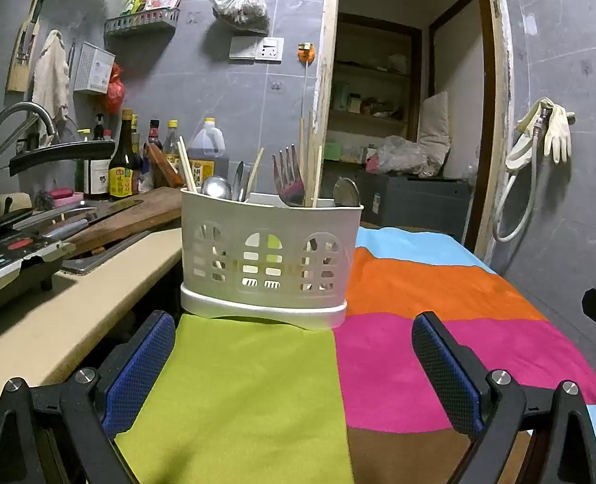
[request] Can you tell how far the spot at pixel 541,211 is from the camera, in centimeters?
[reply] 78.3 centimeters.
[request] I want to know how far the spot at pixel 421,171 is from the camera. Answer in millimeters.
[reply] 1347 millimeters.
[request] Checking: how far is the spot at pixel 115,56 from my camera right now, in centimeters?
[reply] 67.9 centimeters.
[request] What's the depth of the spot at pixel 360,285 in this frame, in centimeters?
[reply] 39.8 centimeters.
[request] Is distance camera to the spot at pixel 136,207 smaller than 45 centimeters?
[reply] No.
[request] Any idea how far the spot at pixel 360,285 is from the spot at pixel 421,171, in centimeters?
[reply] 116.4 centimeters.
